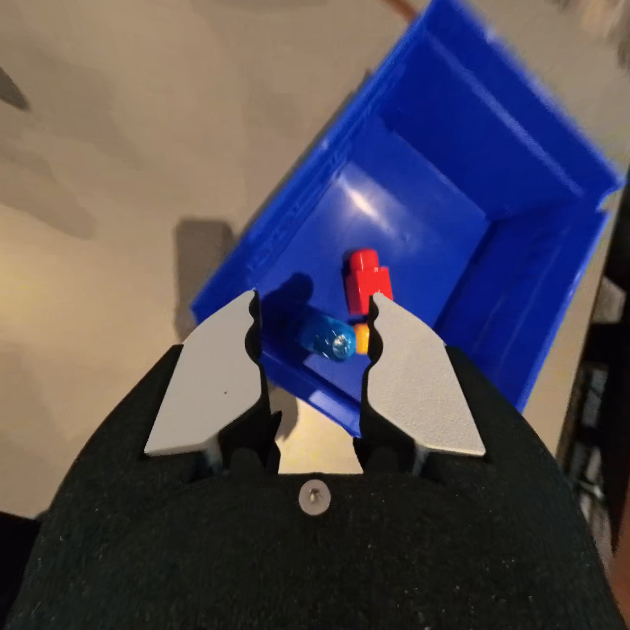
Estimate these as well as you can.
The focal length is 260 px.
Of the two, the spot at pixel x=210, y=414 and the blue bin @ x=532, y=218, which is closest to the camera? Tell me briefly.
The spot at pixel x=210, y=414 is closer to the camera.

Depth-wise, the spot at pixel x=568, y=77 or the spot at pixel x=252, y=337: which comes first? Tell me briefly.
The spot at pixel x=252, y=337, I think.

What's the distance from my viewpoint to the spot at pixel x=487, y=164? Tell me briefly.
Somewhere near 26.1 cm.

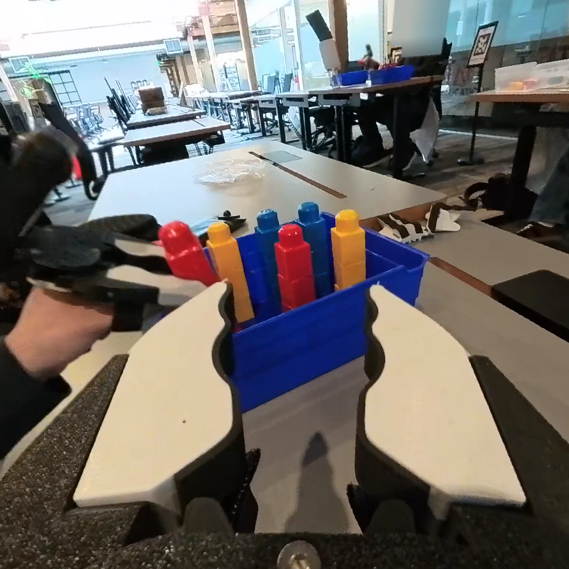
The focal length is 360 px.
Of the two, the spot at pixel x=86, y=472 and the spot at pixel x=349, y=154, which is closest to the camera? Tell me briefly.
The spot at pixel x=86, y=472 is closer to the camera.

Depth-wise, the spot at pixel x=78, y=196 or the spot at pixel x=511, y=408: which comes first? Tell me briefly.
The spot at pixel x=511, y=408, I think.

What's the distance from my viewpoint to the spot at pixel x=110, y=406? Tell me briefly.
Somewhere near 7.6 cm.

